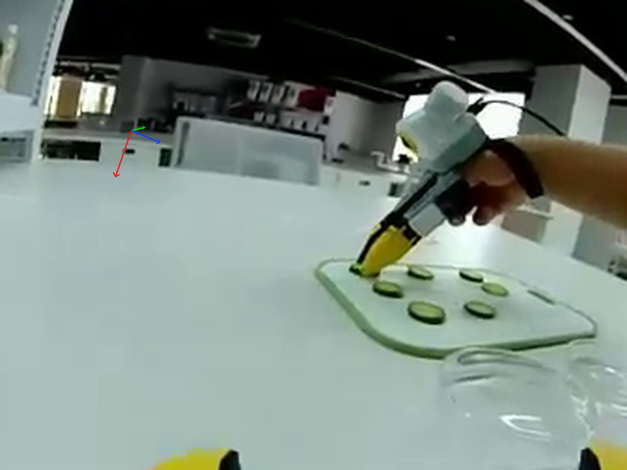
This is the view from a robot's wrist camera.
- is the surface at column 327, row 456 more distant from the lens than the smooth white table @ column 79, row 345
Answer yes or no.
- no
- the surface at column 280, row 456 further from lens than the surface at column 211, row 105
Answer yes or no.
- no
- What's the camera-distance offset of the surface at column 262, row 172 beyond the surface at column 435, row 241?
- about 56.7 centimetres
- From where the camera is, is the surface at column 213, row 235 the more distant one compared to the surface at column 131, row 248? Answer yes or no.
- yes
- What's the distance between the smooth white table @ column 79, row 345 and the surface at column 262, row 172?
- about 108.6 centimetres
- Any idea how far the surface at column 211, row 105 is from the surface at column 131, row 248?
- about 595.8 centimetres
